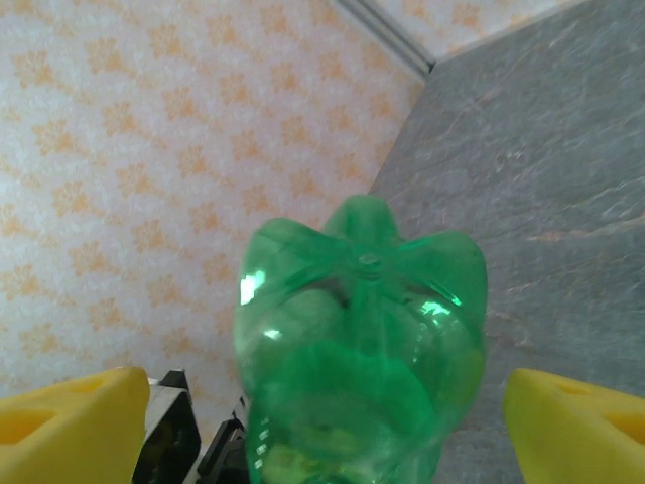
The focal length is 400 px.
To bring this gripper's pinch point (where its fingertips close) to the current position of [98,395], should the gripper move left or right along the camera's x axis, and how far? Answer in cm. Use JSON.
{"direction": "left", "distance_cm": 4.4}

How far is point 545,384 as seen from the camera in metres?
0.079

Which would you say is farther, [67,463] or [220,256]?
[220,256]

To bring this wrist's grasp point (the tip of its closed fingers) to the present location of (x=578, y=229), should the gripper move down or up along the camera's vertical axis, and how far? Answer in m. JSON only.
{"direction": "up", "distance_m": 0.043}

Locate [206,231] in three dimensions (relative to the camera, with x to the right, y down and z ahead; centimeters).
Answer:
(-20.5, -1.2, 66.9)

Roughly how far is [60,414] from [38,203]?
63.0 centimetres

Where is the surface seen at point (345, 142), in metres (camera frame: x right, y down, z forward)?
(0.035, -0.183, 0.752)

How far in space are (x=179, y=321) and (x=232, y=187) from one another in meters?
0.245

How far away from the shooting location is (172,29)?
612 mm

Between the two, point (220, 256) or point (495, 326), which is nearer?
point (495, 326)

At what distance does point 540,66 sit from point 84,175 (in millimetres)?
648

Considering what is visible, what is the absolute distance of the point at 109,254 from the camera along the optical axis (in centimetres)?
61.4

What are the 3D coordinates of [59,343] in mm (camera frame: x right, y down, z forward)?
(-411, 161, 601)

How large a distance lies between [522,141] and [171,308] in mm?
576

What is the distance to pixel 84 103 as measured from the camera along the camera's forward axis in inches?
22.71

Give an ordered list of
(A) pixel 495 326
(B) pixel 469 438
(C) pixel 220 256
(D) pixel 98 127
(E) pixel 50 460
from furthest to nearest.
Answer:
(C) pixel 220 256 > (D) pixel 98 127 > (A) pixel 495 326 > (B) pixel 469 438 > (E) pixel 50 460

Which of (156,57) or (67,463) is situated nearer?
(67,463)

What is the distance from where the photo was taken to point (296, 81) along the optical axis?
0.700 metres

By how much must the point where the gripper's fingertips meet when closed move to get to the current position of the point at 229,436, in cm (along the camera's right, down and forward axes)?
(-5.6, 7.8, 13.1)

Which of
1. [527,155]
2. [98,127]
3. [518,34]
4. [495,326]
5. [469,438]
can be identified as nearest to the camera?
[469,438]

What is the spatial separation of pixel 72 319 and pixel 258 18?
1.875 ft

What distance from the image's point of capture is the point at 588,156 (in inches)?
14.29

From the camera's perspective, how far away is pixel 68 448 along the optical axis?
0.065 metres

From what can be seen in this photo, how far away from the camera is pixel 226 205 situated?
0.677 metres

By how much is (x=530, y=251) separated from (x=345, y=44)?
1.775 ft

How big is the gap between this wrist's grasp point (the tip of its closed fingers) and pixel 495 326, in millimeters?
311

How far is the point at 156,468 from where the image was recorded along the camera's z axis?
0.530 feet
